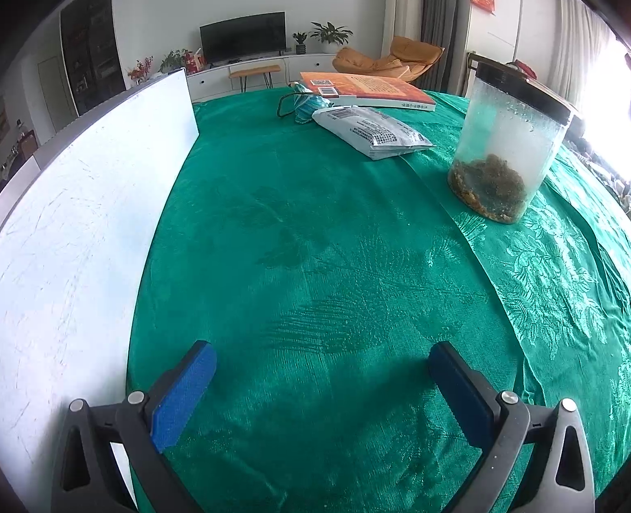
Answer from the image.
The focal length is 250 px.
Input: Quick one: depth of the point at x=423, y=450? Use mm.
Output: 79
Input: the point at x=423, y=102 vs the point at x=144, y=315, which is further away
Output: point at x=423, y=102
Input: Depth of the point at x=407, y=227 from the viewer? Use mm.
Output: 164
Input: What is the distance between the camera and the point at x=315, y=275? Use mm.
Output: 141
Input: From where the camera is, is the point at x=325, y=322 the more distant one compared to the point at x=271, y=125? (yes/no)
Output: no
